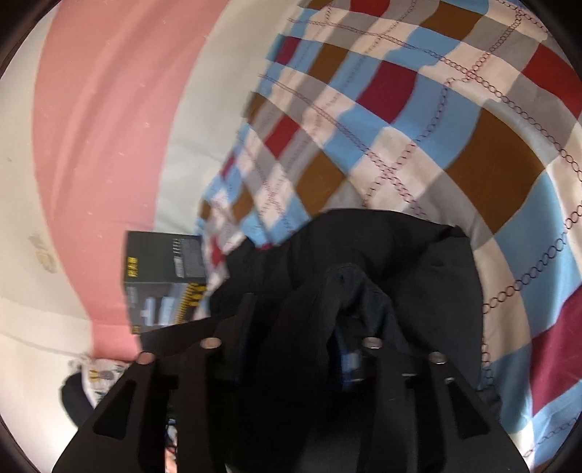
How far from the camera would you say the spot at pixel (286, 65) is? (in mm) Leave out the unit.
339
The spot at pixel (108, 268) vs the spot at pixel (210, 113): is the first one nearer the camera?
No
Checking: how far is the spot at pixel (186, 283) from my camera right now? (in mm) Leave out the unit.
549
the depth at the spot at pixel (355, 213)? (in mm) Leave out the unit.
181
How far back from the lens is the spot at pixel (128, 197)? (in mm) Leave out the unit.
518
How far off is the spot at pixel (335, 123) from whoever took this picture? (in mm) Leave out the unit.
256
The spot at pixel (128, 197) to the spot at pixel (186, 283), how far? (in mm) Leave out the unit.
310
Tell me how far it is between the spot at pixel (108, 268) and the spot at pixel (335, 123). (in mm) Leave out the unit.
948
